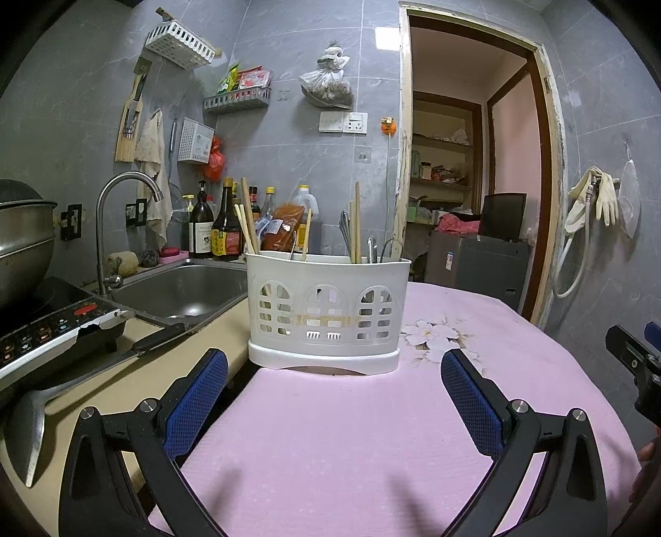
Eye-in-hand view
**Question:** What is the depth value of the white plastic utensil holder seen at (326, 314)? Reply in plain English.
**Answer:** It's 25.8 centimeters away.

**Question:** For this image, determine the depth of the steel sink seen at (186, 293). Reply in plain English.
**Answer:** 67.8 centimeters or so.

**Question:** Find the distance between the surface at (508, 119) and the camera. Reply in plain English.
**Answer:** I'd say 121.4 centimeters.

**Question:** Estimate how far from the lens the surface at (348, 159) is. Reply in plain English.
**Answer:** It's about 81.1 centimeters away.

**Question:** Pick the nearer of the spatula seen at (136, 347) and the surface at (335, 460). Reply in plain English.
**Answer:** The closer one is the surface at (335, 460).

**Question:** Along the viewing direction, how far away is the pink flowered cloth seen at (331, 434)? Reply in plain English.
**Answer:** I'd say 18.3 centimeters.

